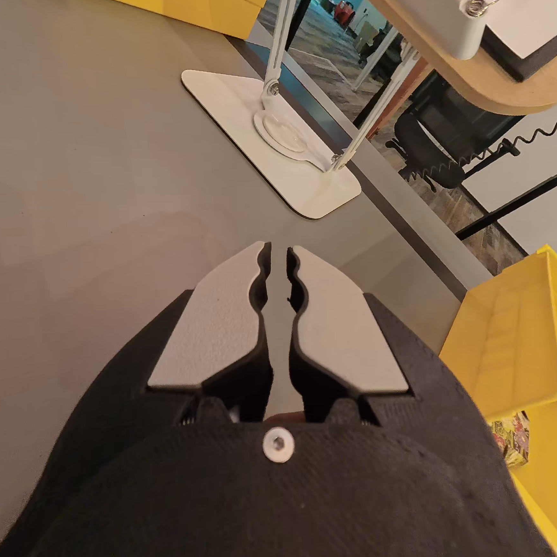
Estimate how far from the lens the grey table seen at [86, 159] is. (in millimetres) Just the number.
172

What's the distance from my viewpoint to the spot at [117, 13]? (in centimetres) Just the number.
28

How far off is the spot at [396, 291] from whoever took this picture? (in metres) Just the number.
0.28

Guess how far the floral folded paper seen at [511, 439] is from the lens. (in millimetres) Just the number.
245

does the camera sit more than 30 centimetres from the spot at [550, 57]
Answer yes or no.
no

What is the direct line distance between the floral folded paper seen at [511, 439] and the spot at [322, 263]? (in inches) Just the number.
11

